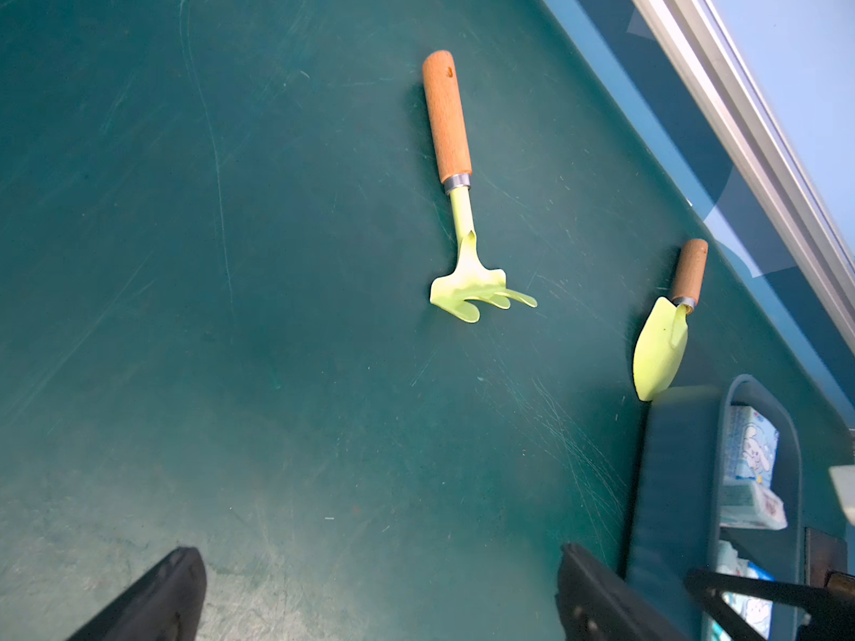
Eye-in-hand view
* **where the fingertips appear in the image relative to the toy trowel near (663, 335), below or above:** Below
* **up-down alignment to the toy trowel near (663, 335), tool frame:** Down: 0.061 meters
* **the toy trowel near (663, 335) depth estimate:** 0.346 meters
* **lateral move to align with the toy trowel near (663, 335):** Right: 0.272 meters
